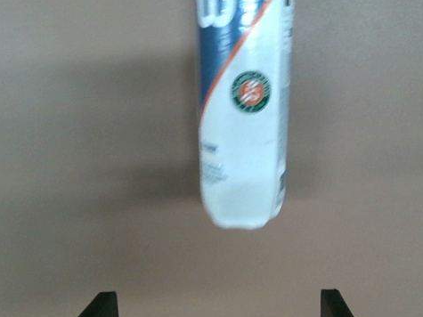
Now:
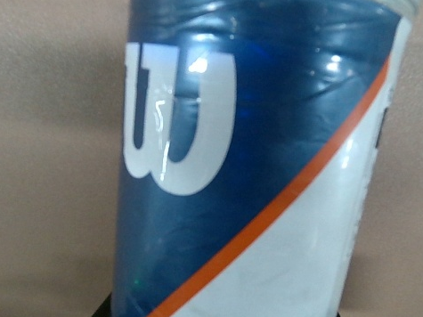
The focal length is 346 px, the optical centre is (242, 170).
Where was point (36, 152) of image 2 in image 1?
[143, 55]
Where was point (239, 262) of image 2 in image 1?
[244, 49]
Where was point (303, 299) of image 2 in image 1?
[271, 63]
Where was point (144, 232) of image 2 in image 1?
[210, 48]
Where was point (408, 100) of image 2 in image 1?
out of view
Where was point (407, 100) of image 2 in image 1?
out of view
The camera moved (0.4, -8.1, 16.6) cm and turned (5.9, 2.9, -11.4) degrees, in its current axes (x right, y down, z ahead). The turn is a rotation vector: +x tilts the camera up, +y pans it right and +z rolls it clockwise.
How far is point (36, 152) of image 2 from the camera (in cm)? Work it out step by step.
In image 1: (143, 55)
Lens distortion: small
With the camera's turn undone = (143, 55) rotated by (-5.9, -2.9, 11.4) degrees = (148, 73)
Disparity in x = 148 - 36 = 112 px
Pixels from centre = 148 - 242 = -94 px
Depth = (focal length * move right - pixels from centre * move ahead) / disparity = (346 * 0.4 - (-94) * 16.6) / 112 = (138.4 - (-1560.4)) / 112 = 1698.8 / 112 = 15.2 cm
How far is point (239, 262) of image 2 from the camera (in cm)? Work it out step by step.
In image 1: (244, 49)
Lens distortion: small
With the camera's turn undone = (244, 49) rotated by (-5.9, -2.9, 11.4) degrees = (246, 89)
Disparity in y = 89 - 262 = -173 px
Pixels from centre = 89 - 170 = -81 px
Depth = (focal length * move down - pixels from centre * move ahead) / disparity = (346 * (-8.1) - (-81) * 16.6) / (-173) = (-2802.6 - (-1344.6)) / (-173) = -1458 / (-173) = 8.4 cm
